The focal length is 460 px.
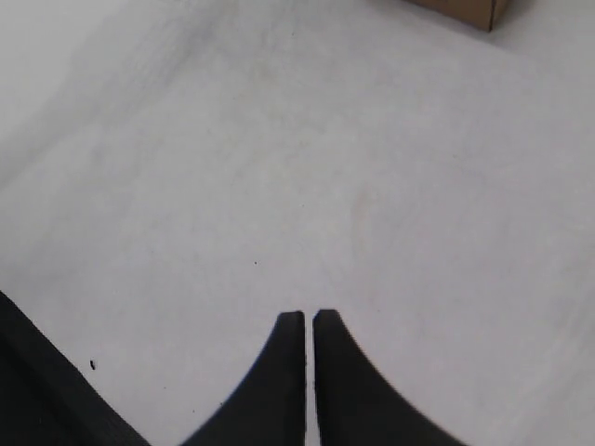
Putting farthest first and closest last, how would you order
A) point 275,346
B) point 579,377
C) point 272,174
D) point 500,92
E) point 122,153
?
point 122,153, point 272,174, point 500,92, point 579,377, point 275,346

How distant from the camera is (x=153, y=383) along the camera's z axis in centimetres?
36.6

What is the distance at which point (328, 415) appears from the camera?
0.08 meters

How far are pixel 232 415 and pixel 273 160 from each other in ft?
1.00

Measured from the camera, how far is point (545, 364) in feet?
0.94

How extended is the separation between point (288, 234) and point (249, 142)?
3.41 inches

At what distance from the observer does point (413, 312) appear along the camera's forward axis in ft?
1.04

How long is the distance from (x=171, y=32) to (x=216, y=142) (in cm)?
12.3

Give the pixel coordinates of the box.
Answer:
(465, 11)

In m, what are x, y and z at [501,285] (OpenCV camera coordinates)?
(0.132, 0.055, 0.302)

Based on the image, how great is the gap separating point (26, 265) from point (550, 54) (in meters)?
0.47

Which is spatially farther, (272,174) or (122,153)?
(122,153)

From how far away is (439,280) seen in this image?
0.32m

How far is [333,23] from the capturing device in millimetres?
377

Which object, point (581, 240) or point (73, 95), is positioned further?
point (73, 95)

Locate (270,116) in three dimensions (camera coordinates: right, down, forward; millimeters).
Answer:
(-27, -72, 379)

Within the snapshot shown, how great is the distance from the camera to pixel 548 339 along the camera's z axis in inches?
11.35

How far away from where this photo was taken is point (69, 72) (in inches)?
17.95
